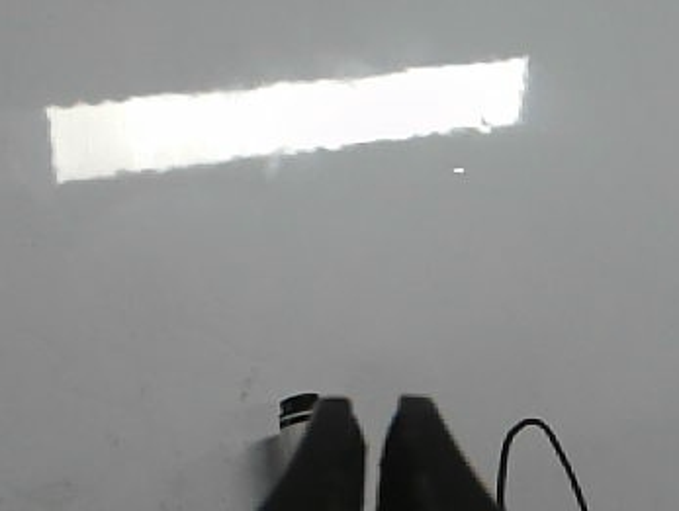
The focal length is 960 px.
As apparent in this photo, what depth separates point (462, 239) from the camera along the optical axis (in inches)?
14.25

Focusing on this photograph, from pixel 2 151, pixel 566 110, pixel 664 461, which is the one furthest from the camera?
pixel 566 110

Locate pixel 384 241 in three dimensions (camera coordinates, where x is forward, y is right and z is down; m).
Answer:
(0.353, 0.017, -0.005)

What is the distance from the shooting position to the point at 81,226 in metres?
0.325

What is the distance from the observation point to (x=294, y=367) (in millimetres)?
329

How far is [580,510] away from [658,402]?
0.053m

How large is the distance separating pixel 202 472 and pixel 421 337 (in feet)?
0.291

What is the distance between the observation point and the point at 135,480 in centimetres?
30.4

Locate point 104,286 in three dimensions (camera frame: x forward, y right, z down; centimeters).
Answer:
(32.1, -7.7, 1.0)

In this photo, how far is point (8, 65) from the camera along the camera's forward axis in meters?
0.337

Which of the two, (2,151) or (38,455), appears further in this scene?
(2,151)

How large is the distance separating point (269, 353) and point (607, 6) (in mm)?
222

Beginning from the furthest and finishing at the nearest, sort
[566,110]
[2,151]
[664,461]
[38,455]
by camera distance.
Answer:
[566,110], [664,461], [2,151], [38,455]

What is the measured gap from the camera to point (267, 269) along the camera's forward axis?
13.31 inches

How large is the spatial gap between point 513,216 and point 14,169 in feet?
0.597

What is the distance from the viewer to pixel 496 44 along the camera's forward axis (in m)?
0.397

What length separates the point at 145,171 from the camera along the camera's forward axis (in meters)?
0.338

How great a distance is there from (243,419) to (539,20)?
0.698 feet

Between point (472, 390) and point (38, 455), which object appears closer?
point (38, 455)

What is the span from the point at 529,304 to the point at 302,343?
0.292 ft

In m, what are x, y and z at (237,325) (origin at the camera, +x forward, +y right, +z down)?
(0.329, -0.034, 0.024)

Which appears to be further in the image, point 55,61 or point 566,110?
point 566,110

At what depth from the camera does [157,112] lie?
346 millimetres
